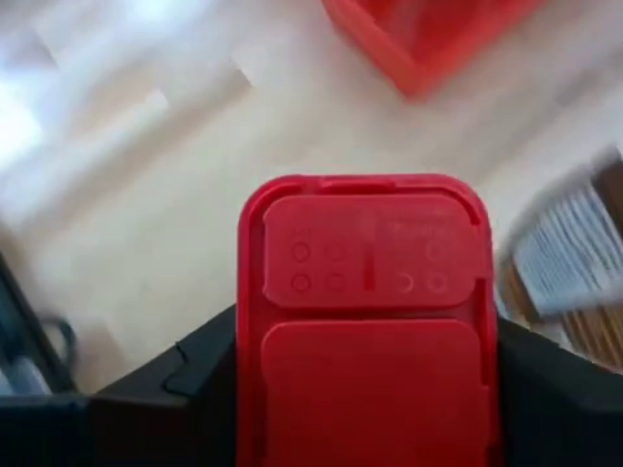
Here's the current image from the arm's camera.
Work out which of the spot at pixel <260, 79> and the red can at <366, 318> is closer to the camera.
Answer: the red can at <366, 318>
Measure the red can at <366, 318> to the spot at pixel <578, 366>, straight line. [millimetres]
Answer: 35 millimetres
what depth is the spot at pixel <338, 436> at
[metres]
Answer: 0.071 metres
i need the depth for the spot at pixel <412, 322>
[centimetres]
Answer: 7.3 centimetres
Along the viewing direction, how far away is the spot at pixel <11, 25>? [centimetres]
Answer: 29.4 centimetres
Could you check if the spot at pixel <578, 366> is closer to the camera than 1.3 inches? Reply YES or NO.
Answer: NO
